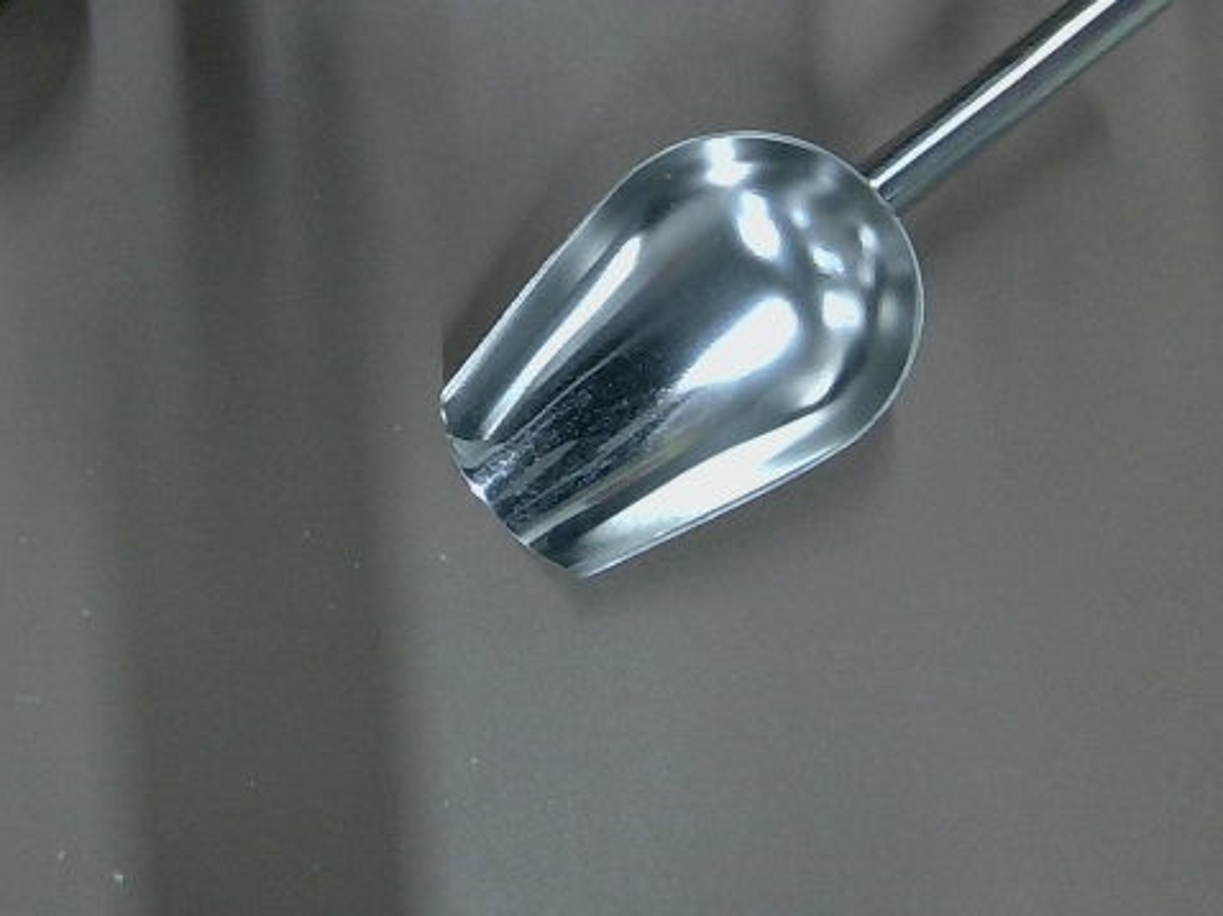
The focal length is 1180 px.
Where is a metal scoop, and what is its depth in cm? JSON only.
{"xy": [722, 326], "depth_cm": 34.2}
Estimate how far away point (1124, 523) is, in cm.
35.9
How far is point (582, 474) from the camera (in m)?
0.350
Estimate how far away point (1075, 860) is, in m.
0.355
